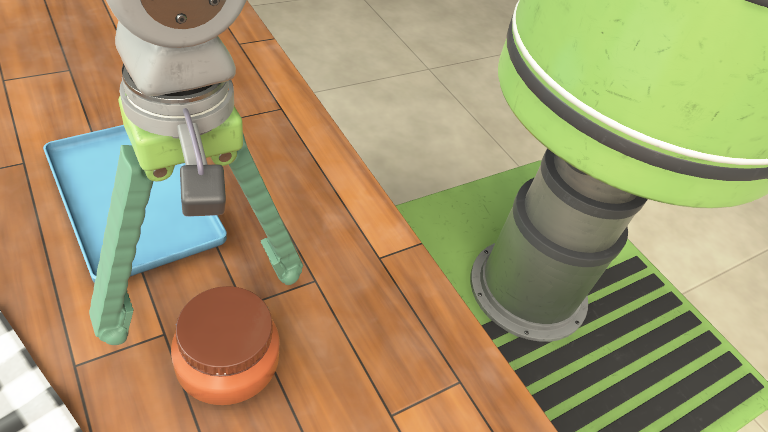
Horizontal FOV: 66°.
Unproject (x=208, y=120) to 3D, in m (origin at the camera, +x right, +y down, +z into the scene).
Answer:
(-0.110, -0.060, 0.367)

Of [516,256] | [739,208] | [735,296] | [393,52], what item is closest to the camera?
[516,256]

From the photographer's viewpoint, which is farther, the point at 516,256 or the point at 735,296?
the point at 735,296

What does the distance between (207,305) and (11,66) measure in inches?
20.45

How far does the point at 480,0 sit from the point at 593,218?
7.368 feet

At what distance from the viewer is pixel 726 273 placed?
179.9 centimetres

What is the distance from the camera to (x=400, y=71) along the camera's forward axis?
2.250 meters

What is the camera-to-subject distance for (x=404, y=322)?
0.618 meters

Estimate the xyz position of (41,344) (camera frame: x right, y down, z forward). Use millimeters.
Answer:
(-316, 119, 542)

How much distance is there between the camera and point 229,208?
2.247 feet

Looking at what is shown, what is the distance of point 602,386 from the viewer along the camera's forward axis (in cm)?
87.3

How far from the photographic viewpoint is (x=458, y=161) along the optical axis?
195.3cm

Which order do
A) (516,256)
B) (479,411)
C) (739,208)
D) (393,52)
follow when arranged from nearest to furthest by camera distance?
(479,411) < (516,256) < (739,208) < (393,52)

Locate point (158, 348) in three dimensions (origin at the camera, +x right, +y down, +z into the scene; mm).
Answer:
(-214, 126, 557)

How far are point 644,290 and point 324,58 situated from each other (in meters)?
1.572

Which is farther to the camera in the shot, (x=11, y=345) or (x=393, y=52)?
(x=393, y=52)

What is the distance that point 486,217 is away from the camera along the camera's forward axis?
107.1cm

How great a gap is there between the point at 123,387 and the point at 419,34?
7.100 feet

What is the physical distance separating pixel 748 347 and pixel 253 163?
5.464 ft

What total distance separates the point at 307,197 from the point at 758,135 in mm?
468

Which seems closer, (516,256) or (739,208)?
(516,256)

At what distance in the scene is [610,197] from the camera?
725mm

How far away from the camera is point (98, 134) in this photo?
71.8 centimetres
